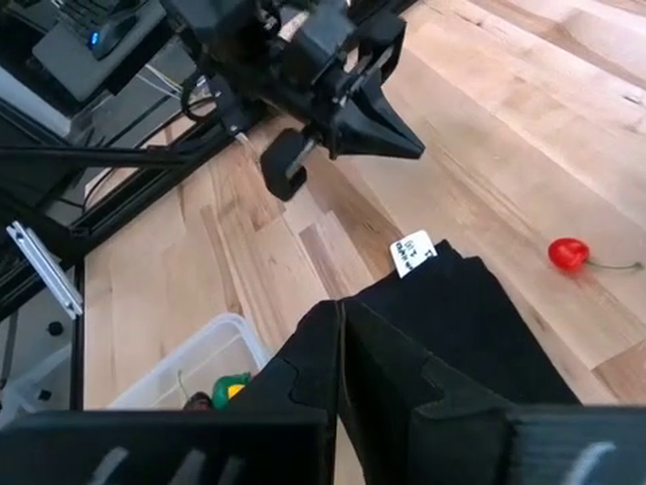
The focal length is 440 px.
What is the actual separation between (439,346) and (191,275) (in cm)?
30.7

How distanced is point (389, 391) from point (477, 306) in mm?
287

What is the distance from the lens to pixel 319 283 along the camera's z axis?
1.370 ft

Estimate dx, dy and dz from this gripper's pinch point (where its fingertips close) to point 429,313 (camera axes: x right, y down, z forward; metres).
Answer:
(0.077, 0.036, 0.232)

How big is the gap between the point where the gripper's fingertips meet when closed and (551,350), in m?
0.25

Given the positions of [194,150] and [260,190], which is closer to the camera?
[260,190]

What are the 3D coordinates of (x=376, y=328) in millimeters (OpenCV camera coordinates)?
(11, 17, 88)

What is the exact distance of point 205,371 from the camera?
0.36 m

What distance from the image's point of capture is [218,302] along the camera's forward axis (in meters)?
0.47

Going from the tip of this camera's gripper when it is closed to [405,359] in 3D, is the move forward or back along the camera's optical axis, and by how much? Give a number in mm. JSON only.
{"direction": "back", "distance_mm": 37}

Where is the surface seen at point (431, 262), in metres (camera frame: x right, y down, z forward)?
(0.089, 0.016, 0.366)

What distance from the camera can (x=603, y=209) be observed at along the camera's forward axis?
0.33 m

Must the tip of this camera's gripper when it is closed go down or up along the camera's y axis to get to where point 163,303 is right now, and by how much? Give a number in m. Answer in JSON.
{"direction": "down", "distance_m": 0.054}

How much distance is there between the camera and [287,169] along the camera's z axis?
0.35m

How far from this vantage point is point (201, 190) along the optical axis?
59.3 cm

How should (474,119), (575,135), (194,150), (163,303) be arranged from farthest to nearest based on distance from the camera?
(194,150)
(163,303)
(474,119)
(575,135)

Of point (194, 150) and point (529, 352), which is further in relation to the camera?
point (194, 150)

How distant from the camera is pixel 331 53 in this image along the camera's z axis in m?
0.32

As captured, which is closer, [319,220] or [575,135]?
[575,135]

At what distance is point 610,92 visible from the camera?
381mm

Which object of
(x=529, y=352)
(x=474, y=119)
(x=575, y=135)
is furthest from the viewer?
(x=474, y=119)

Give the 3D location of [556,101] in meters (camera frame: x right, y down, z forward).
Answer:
(0.210, -0.127, 0.401)

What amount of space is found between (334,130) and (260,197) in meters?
0.20

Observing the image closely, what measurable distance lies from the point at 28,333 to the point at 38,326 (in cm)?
7.9

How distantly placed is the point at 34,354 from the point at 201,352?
2.15 m

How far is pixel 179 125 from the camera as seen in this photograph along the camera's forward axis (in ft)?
2.33

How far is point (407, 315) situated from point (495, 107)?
0.23 m
